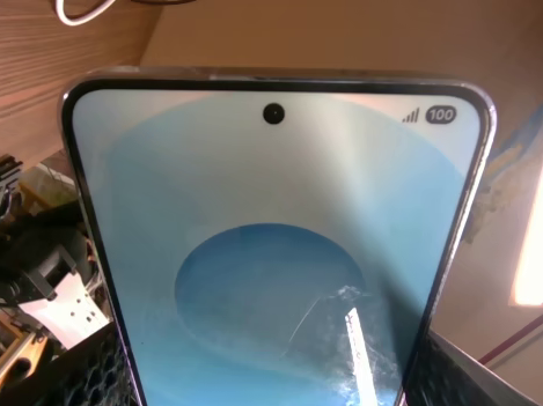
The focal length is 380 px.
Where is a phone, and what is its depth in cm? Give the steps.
Pixel: (276, 190)
Edge pixels: (95, 245), (453, 249)
Size in pixels = sqrt((453 - 95)**2 + (249 - 245)**2) = 358 px
Physical size ~ 7.3 cm
Distance from the camera = focal length * physical size / size in pixels = 380 * 7.3 / 358 = 7.7 cm
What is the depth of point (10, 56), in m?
0.426
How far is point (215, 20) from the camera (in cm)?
78.8
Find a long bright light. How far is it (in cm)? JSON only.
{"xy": [541, 246], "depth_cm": 198.5}
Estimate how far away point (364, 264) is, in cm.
7.9
